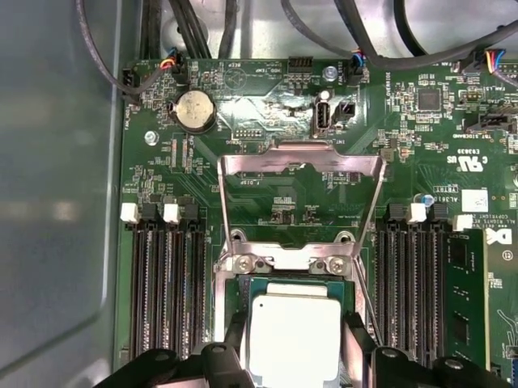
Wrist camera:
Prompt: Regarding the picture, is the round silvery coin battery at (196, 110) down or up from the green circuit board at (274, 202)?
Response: Up.

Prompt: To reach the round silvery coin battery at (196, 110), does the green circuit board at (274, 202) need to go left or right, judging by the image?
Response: Left.

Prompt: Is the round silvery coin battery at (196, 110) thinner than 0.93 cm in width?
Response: No.

